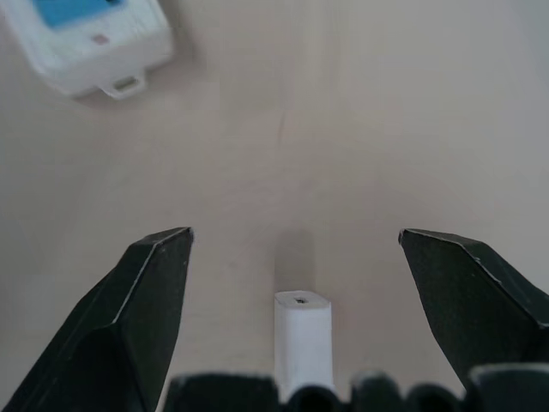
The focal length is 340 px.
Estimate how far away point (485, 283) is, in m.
0.067
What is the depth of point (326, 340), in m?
0.164
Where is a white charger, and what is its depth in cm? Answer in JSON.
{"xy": [302, 338], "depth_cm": 15.7}
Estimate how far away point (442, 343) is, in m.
0.080
